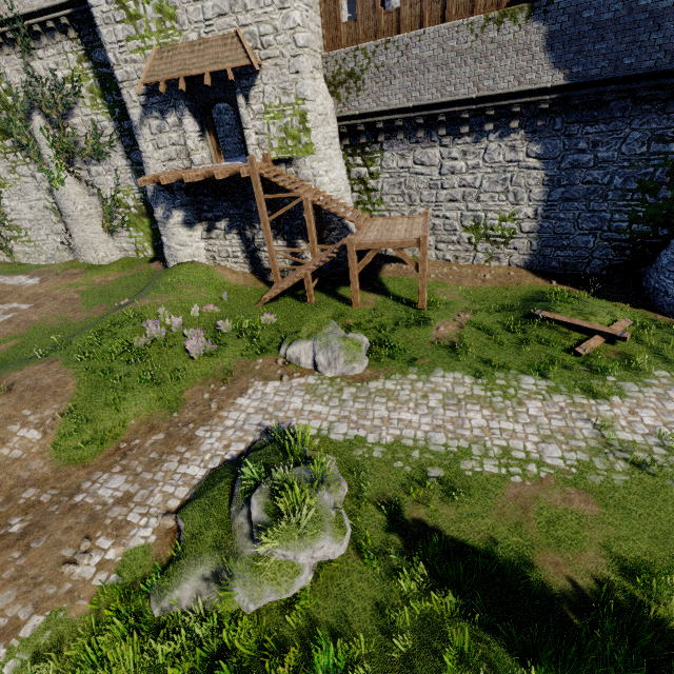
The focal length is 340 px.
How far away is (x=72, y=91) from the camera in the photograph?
65.3 feet

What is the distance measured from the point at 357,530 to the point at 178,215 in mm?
18912

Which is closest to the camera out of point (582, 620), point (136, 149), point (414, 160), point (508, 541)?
point (582, 620)

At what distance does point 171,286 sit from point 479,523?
1727 cm

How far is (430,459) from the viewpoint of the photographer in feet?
28.7

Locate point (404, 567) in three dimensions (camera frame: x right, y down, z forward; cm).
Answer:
(133, 451, 661)

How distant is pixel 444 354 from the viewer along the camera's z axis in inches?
484

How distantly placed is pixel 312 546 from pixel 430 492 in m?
3.17

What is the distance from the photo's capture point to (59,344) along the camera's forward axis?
13773 mm

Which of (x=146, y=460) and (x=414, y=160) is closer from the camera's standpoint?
(x=146, y=460)

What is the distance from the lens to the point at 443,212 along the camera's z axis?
57.2 feet

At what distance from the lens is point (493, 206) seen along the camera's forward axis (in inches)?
639

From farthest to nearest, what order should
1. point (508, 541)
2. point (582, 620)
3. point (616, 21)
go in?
point (616, 21) > point (508, 541) > point (582, 620)

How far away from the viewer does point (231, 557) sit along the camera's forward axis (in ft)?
22.1

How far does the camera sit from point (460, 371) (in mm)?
11336

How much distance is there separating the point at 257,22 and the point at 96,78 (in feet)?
39.6

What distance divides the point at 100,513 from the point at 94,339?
8352 mm

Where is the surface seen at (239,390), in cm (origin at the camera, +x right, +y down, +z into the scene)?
(-346, 189, 1198)

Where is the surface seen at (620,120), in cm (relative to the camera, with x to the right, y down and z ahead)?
(1074, -819, 1276)

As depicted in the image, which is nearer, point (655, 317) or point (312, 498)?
point (312, 498)

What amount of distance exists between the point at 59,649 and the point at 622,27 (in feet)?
72.5

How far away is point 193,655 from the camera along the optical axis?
5.77 meters

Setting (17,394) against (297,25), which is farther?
(297,25)
